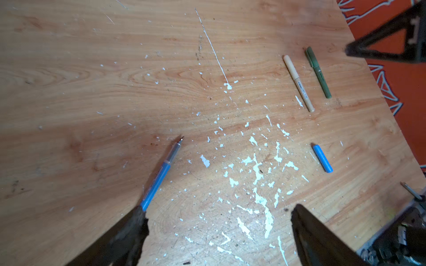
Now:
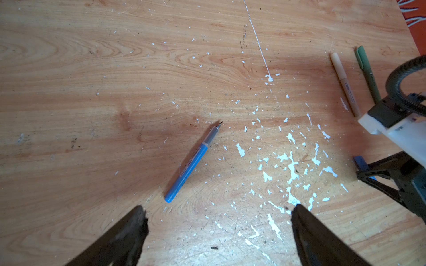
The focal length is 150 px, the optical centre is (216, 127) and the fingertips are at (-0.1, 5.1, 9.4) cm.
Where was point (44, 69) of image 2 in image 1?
out of view
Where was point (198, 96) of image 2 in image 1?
[156, 114]
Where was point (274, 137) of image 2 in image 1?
[237, 143]
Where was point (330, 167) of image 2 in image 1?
[291, 162]
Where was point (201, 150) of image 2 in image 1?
[163, 168]
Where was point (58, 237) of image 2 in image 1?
out of view
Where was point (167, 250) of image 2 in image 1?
out of view
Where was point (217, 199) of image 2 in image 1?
[185, 214]
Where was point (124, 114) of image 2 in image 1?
[75, 144]
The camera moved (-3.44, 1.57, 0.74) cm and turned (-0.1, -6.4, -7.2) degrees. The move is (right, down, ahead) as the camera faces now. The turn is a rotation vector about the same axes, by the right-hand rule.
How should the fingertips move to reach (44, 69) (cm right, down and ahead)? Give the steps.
Same point in image 1: out of view, so can't triangulate
Depth ≈ 18.7 cm
Right of the camera ≈ -21.5 cm
Down from the camera ≈ -6.8 cm
Offset = (right, down, depth) - fingertips = (-21.5, -6.8, 18.7) - (-0.1, 5.1, 9.4) = (-21.4, -11.9, 9.3) cm
Between the fingers? no
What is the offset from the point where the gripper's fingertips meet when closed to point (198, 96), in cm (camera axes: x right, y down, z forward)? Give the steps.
Same point in image 1: (156, 114)
Lens distortion: small
Without the rotation = (156, 114) rotated by (0.1, 6.4, 7.2) degrees = (177, 108)
Disparity in x = 177 - 198 = -21 px
Pixels from centre = 177 - 216 = -39 px
Depth = (focal length · move right - pixels from centre · move ahead) / disparity = (150 · (-3.44) - (-39) · 0.74) / (-21) = (-516 - (-28.86)) / (-21) = -487.14 / (-21) = 23.2 cm
Right of the camera ≈ -2.8 cm
Down from the camera ≈ -4.5 cm
Offset = (right, down, depth) - fingertips = (-2.8, -4.5, 23.2) - (-0.1, 5.1, 9.4) = (-2.7, -9.6, 13.8) cm
Between the fingers? no
